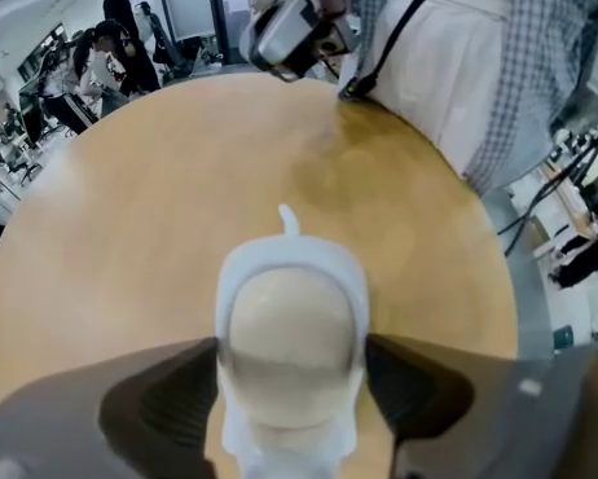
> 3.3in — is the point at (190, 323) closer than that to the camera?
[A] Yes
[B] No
[B] No
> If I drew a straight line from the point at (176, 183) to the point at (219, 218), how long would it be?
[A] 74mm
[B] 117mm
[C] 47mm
[A] 74mm
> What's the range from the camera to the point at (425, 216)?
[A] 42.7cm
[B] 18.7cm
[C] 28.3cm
[B] 18.7cm
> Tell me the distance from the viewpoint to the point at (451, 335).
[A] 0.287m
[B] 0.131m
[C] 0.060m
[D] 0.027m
[B] 0.131m
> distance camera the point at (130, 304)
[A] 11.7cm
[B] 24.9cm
[A] 11.7cm
